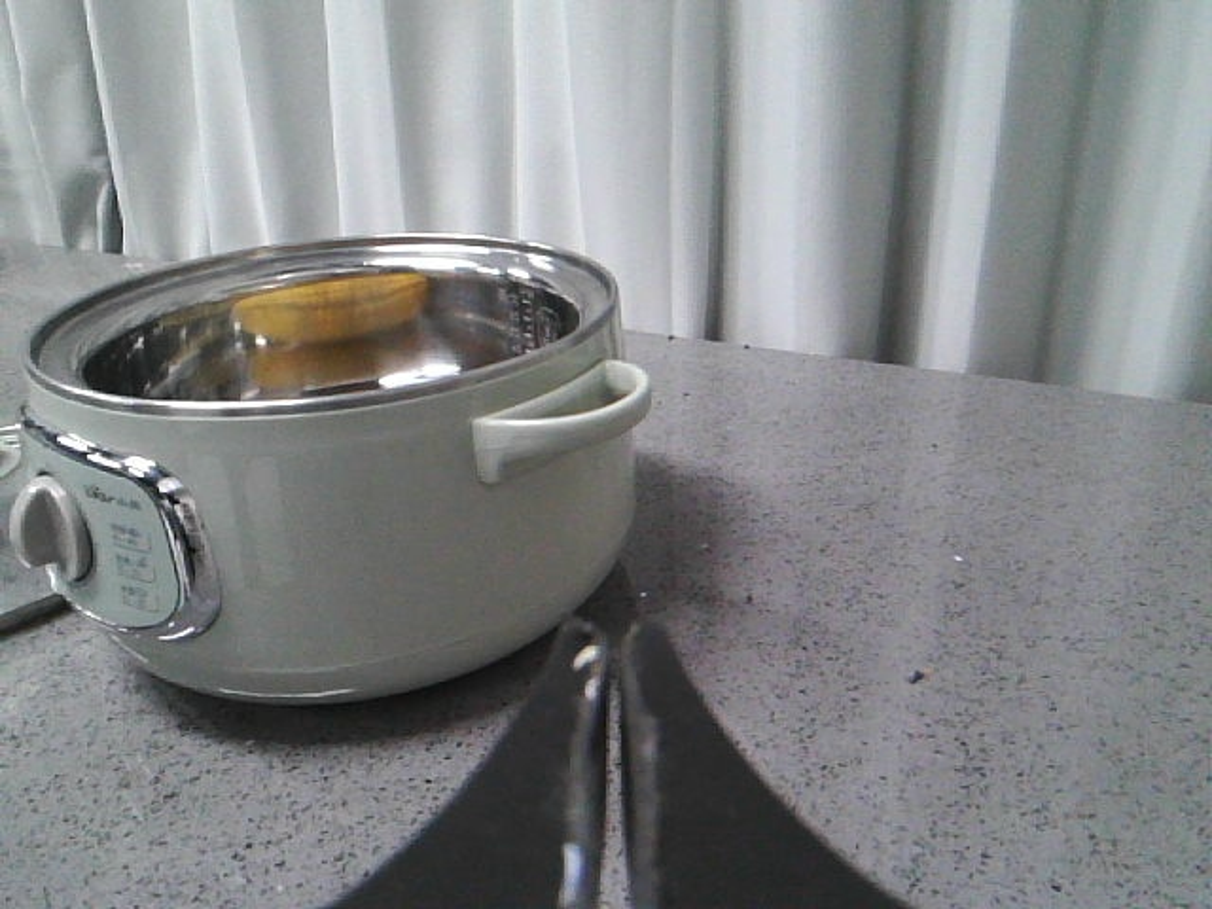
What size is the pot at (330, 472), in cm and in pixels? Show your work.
True size ~ 22.1 cm
Edges: (21, 492), (629, 450)
Size in the image = sqrt((629 - 21)**2 + (492 - 450)**2) = 609 px
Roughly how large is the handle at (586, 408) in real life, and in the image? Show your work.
True size ~ 6.6 cm
Edges: (475, 458), (648, 381)
Size in the image = sqrt((648 - 475)**2 + (458 - 381)**2) = 189 px
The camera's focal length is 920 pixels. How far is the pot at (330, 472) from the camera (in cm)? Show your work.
Depth = focal length * true size / size in the image = 920 * 22.1 / 609 = 33.4 cm
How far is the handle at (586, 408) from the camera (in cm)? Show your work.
Depth = focal length * true size / size in the image = 920 * 6.6 / 189 = 32.1 cm
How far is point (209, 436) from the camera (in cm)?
30.2
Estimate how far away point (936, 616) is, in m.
0.405
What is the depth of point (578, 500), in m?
0.353
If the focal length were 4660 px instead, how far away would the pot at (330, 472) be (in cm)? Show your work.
Depth = focal length * true size / size in the image = 4660 * 22.1 / 609 = 169.1 cm
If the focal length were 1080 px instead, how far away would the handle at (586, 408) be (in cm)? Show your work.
Depth = focal length * true size / size in the image = 1080 * 6.6 / 189 = 37.7 cm
